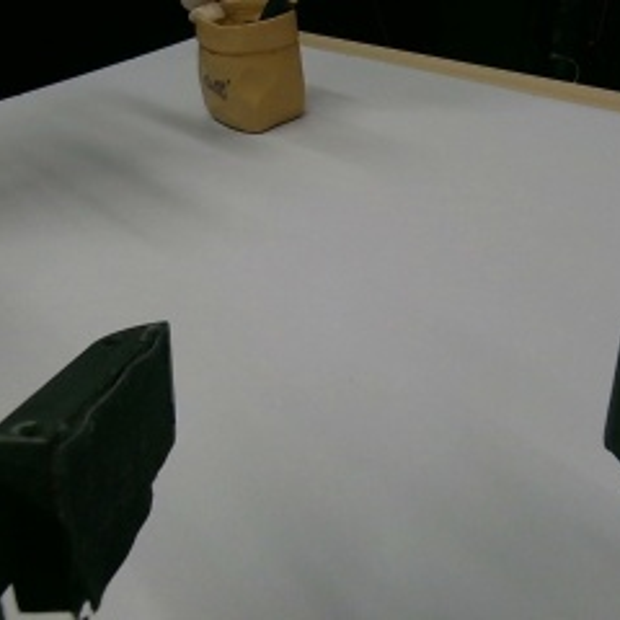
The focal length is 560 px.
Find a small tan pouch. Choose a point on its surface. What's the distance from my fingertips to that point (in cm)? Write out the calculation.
Where the fingertips would meet: at (379, 342), depth ≈ 11.2 cm
Small tan pouch: at (249, 50), depth ≈ 38.7 cm
Forward = object depth - fingertip depth = 38.7 - 11.2 = 27.5 cm
Right of the fingertips ≈ -6.8 cm
Down from the fingertips ≈ -18.6 cm
Straight-line distance = sqrt(forward^2 + right^2 + down^2) = sqrt(27.5^2 + (-6.8)^2 + (-18.6)^2) = 33.9 cm
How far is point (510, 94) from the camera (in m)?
0.434
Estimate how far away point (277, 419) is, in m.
0.217
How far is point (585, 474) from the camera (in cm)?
18.6
